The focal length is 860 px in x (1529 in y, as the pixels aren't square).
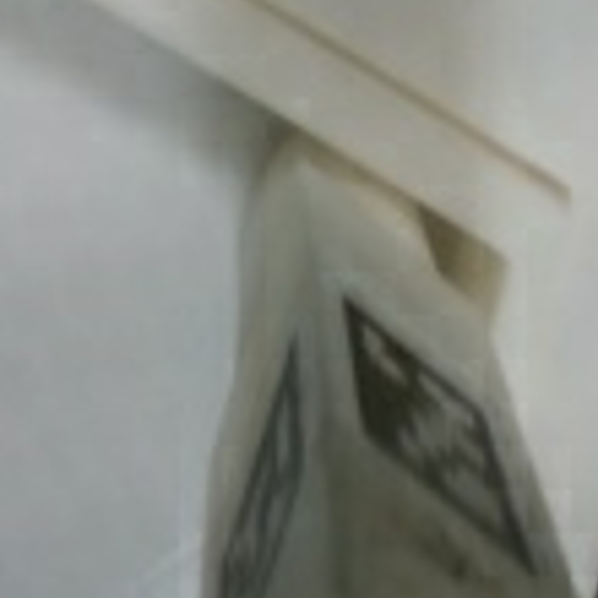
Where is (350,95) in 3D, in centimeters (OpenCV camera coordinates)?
(0.7, -1.6, 12.0)

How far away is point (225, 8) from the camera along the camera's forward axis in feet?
0.382

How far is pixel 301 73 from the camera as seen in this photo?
11.9 centimetres

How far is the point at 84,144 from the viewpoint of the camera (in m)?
0.146

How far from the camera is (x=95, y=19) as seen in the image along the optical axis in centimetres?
14.2

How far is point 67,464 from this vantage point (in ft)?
0.522

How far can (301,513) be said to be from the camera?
7.9cm

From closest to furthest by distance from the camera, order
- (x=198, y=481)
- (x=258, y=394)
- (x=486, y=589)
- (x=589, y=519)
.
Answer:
(x=486, y=589) < (x=258, y=394) < (x=589, y=519) < (x=198, y=481)

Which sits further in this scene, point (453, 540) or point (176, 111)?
point (176, 111)

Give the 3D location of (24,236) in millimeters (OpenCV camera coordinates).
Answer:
(-47, -6, 149)

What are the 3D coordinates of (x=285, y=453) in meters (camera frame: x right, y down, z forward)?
(-0.001, 0.009, 0.090)

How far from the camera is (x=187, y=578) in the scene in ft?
0.542

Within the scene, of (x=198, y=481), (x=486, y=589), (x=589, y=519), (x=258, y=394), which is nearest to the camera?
(x=486, y=589)

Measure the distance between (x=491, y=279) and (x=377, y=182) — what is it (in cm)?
1.9

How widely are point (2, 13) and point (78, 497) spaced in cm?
5.1

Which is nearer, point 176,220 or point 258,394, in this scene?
point 258,394

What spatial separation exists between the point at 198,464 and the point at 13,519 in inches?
1.36

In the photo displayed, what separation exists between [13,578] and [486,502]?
0.105m

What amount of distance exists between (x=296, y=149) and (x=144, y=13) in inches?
1.26

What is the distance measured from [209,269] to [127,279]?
1.4 cm

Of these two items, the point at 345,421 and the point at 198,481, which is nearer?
the point at 345,421

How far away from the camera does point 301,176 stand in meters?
0.128

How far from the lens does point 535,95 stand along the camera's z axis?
121 millimetres
